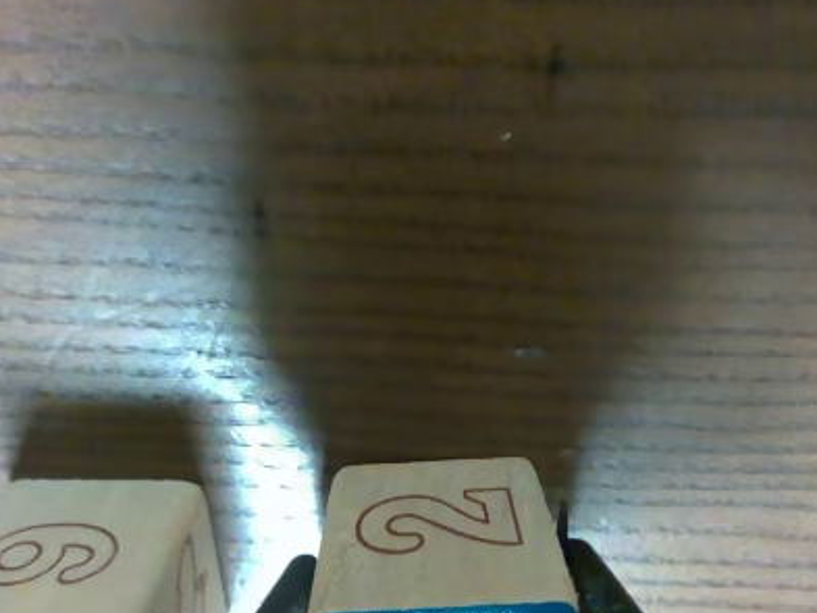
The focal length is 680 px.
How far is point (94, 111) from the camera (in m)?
0.077
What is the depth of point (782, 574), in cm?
10.9
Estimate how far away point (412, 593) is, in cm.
8.0
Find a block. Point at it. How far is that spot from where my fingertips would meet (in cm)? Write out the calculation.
Where the fingertips would meet: at (422, 610), depth ≈ 9.5 cm
Block: at (441, 595), depth ≈ 7.9 cm
Ahead = object depth − fingertip depth = 7.9 − 9.5 = -1.6 cm
Right of the fingertips ≈ 0.2 cm
Down from the fingertips ≈ -0.8 cm
Straight-line distance = √(ahead² + right² + down²) = √((-1.6)² + 0.2² + (-0.8)²) = 1.8 cm
